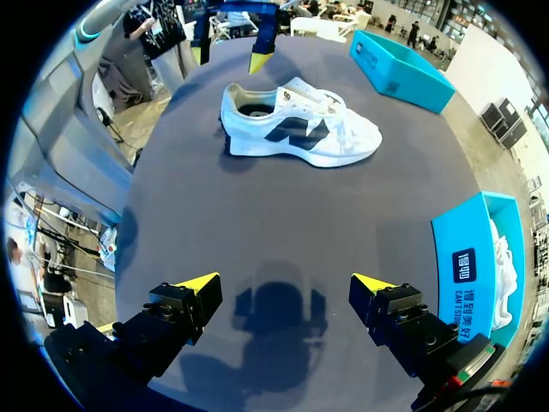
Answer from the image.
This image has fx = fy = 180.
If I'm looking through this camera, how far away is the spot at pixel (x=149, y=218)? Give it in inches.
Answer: 10.6
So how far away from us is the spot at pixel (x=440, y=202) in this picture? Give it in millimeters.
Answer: 295
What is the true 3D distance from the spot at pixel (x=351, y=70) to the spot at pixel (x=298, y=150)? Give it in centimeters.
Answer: 47.4
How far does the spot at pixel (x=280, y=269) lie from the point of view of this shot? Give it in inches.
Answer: 9.8
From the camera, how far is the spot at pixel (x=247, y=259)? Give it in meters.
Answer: 0.253
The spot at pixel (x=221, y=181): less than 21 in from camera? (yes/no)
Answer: Yes.
